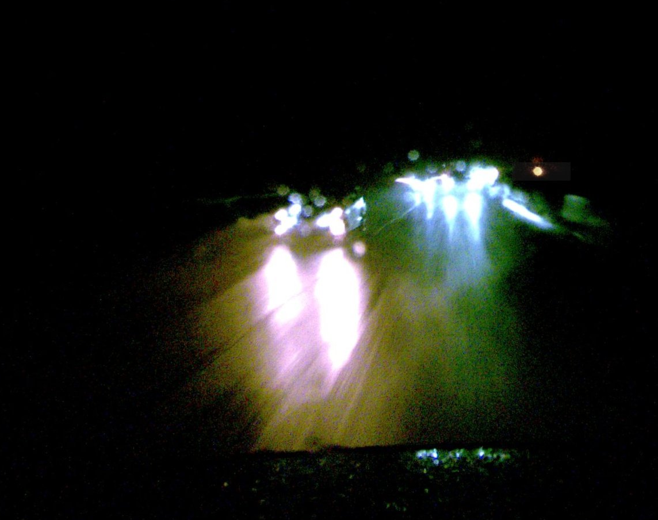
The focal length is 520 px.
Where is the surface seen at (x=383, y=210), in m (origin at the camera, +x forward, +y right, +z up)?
(24.91, 2.48, 2.27)

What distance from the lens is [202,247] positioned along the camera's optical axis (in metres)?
14.9

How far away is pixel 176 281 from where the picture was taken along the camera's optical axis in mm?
9900

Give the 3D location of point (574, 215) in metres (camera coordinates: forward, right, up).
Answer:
(12.05, 5.95, 0.99)

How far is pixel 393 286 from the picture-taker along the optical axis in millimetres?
8189

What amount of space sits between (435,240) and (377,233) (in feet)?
8.78

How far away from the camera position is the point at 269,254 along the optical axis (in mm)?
12505

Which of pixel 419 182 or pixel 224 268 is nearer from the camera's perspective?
pixel 224 268

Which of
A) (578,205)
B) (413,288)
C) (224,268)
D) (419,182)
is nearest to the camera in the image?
(413,288)

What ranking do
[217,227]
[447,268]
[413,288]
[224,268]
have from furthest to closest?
[217,227], [224,268], [447,268], [413,288]

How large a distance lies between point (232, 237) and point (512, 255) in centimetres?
901

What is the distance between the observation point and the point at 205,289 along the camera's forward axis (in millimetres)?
9056

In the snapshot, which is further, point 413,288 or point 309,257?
point 309,257

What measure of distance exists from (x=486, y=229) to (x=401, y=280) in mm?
7545

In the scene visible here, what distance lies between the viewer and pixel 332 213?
42.1ft

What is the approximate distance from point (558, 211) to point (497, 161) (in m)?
11.4

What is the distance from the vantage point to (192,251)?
13974mm

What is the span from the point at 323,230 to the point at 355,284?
4318 mm

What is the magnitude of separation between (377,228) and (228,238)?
173 inches

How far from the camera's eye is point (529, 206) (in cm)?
1974

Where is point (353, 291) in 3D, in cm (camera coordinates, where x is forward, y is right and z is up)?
(797, 36, -47)

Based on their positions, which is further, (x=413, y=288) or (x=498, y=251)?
(x=498, y=251)

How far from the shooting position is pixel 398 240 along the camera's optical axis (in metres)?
13.6
